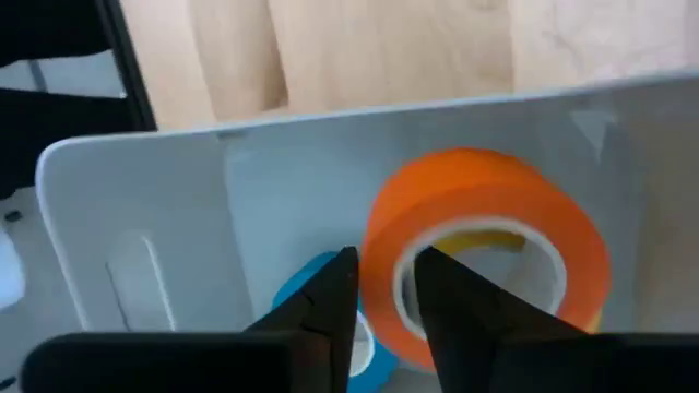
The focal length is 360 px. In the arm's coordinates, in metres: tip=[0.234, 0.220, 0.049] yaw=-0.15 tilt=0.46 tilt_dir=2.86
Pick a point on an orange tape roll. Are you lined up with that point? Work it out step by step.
Orange tape roll: at (480, 236)
Going straight down, the gripper lands at: (385, 259)
Gap right in the image ~ 0.026 m
Gap up in the image ~ 0.010 m
Image right, in the arm's axes = (cos(yaw), sin(yaw)) = (cos(-0.15), sin(-0.15)) = (0.989, -0.149)
Image up, in the arm's axes = (-sin(yaw), cos(yaw)) = (0.149, 0.989)
Move = gap right * image right + gap up * image up = 0.026 * (0.989, -0.149) + 0.010 * (0.149, 0.989) = (0.027, 0.006) m
New position = tip + move = (0.234, 0.220) + (0.027, 0.006) = (0.261, 0.226) m
Distance to move = sqrt(0.027**2 + 0.006**2) = 0.028 m
Lined up (within 0.02 m)? 0.028 >= 0.02, so no
